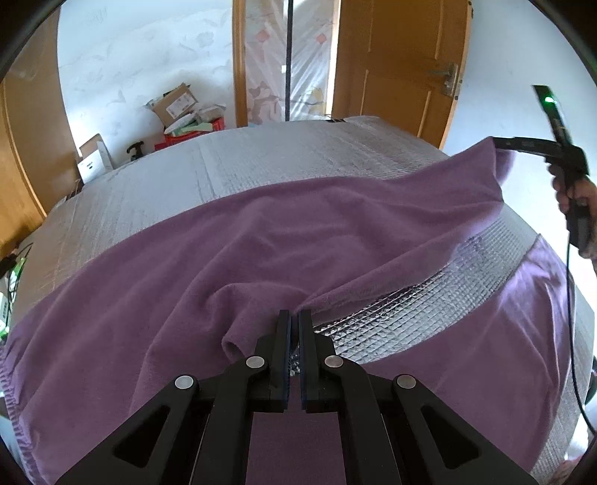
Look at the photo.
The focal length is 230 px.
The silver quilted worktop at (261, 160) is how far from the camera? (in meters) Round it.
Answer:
0.30 m.
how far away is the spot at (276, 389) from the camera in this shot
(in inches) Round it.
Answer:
3 in.
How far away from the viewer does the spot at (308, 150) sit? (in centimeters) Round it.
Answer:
33 cm.
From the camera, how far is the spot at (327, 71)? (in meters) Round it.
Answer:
1.37 m.
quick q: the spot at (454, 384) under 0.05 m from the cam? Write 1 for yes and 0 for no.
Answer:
0
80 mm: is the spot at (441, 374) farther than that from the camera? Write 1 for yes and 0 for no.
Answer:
1
